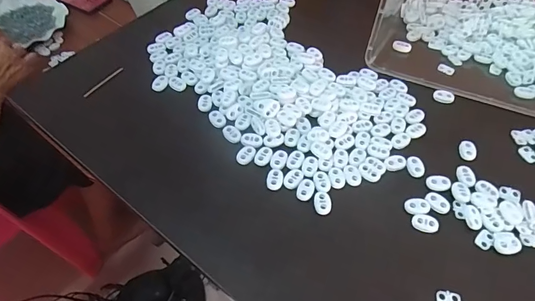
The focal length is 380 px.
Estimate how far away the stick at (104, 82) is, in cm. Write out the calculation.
Edges: (83, 97), (123, 67)
Physical size ≈ 5.8 cm
Size in pixels = √((123 − 83)² + (97 − 67)²) = 50 px
Distance from the camera = focal length × physical size ÷ size in pixels = 380 × 5.8 ÷ 50 = 44.1 cm
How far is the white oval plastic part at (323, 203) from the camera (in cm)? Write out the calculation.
Edges: (322, 191), (322, 215)
Physical size ≈ 2.2 cm
Size in pixels = 215 − 191 = 24 px
Distance from the camera = focal length × physical size ÷ size in pixels = 380 × 2.2 ÷ 24 = 34.8 cm
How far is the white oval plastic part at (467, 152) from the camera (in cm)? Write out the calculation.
Edges: (467, 140), (467, 161)
Physical size ≈ 2.1 cm
Size in pixels = 161 − 140 = 21 px
Distance from the camera = focal length × physical size ÷ size in pixels = 380 × 2.1 ÷ 21 = 38.0 cm
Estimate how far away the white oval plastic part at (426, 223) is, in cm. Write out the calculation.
Edges: (411, 219), (439, 226)
Physical size ≈ 2.6 cm
Size in pixels = √((439 − 411)² + (226 − 219)²) = 29 px
Distance from the camera = focal length × physical size ÷ size in pixels = 380 × 2.6 ÷ 29 = 34.1 cm
